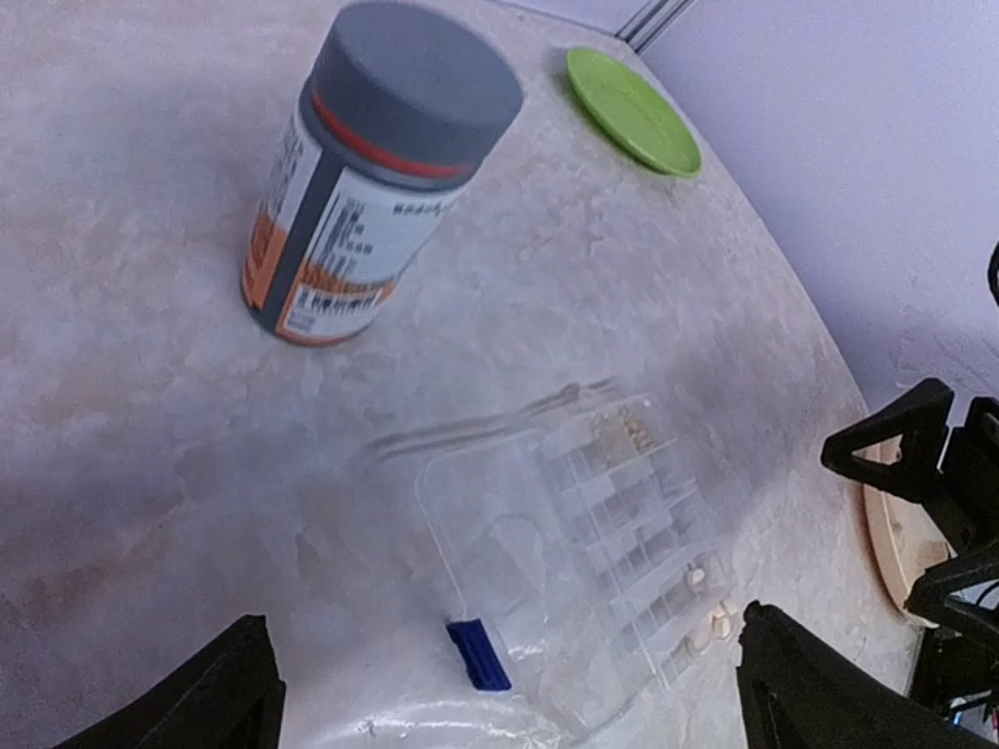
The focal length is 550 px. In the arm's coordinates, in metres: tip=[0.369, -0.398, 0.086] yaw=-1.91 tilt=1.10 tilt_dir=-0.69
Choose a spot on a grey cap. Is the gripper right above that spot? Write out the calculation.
Grey cap: at (408, 78)
Where the gripper would land: (366, 654)
Gap right in the image ≈ -0.042 m, ignoring height (the point only appears right of the landing spot because of the viewpoint)
Gap up in the image ≈ 0.105 m
Image right, in the arm's axes = (cos(yaw), sin(yaw)) = (cos(-1.91), sin(-1.91)) = (-0.333, -0.943)
Image up, in the arm's axes = (-sin(yaw), cos(yaw)) = (0.943, -0.333)
Move = gap right × image right + gap up × image up = -0.042 × (-0.333, -0.943) + 0.105 × (0.943, -0.333) = (0.113, 0.005) m
New position = tip + move = (0.369, -0.398) + (0.113, 0.005) = (0.482, -0.393) m
Distance to move = √(0.113² + 0.005²) = 0.113 m
Lined up (within 0.02 m)? 0.113 ≥ 0.02, so no
